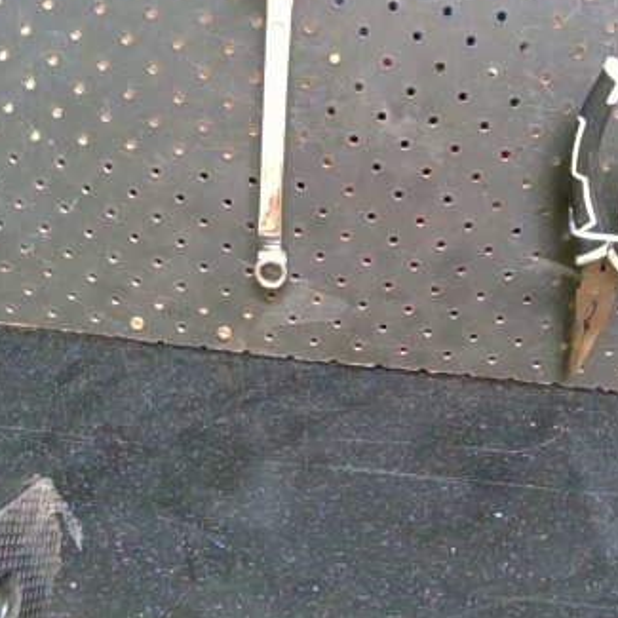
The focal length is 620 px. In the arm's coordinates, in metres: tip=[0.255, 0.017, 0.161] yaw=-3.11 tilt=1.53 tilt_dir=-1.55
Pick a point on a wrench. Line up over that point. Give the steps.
Wrench: at (274, 111)
Where the gripper would land: below the picture
Offset right in the picture ≈ -0.048 m
Offset up in the picture ≈ 0.244 m
Picture right, in the arm's axes = (cos(yaw), sin(yaw)) = (cos(-3.11), sin(-3.11)) = (-1.000, -0.032)
Picture up, in the arm's axes = (-sin(yaw), cos(yaw)) = (0.032, -1.000)
Move = offset right × picture right + offset up × picture up = -0.048 × (-1.000, -0.032) + 0.244 × (0.032, -1.000) = (0.056, -0.242) m
Target = tip + move = (0.255, 0.017) + (0.056, -0.242) = (0.311, -0.225) m
Length of the move = √(0.056² + (-0.242)²) = 0.248 m
Already lined up (within 0.02 m)? 0.248 ≥ 0.02, so no
